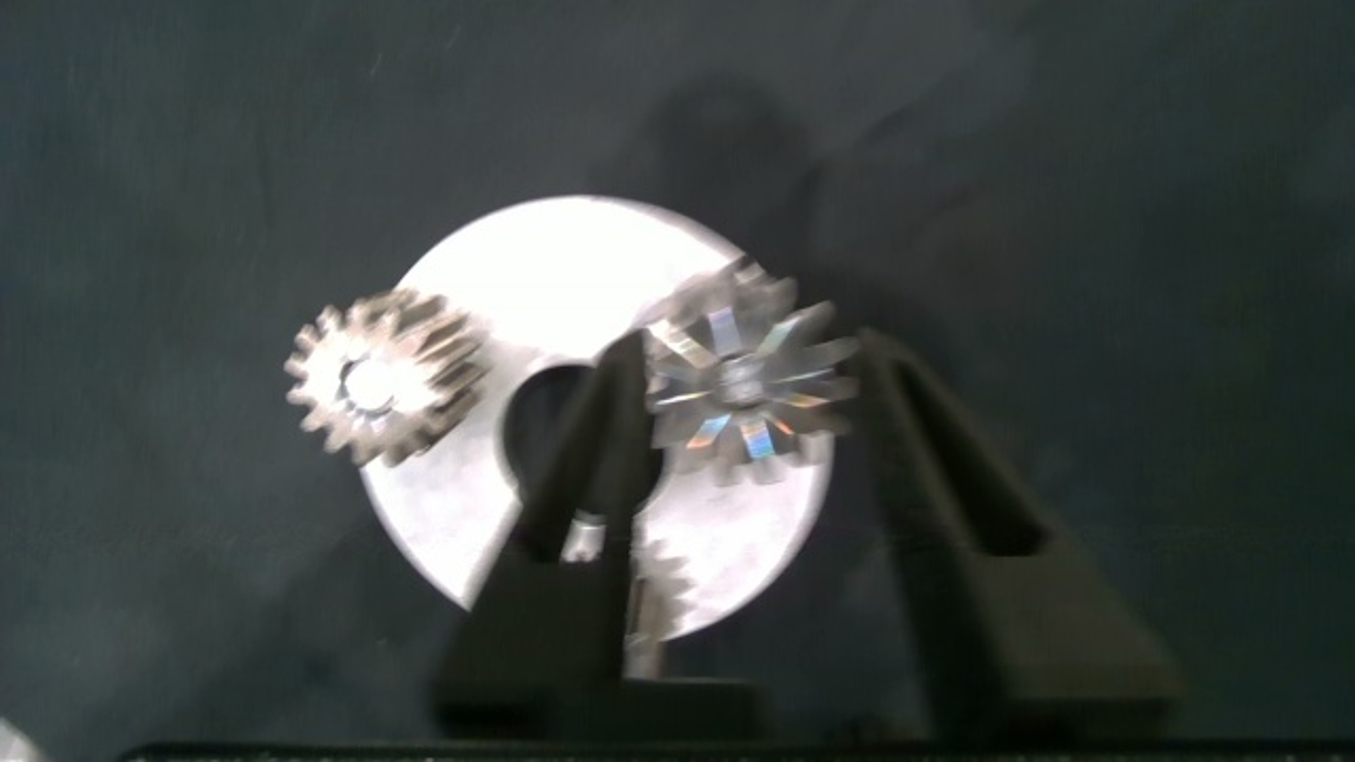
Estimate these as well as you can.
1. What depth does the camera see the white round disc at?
18.7cm.
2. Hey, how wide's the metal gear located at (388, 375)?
4.6cm.
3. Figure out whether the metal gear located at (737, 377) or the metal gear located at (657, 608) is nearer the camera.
The metal gear located at (737, 377).
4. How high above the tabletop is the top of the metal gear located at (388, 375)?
2.8cm.
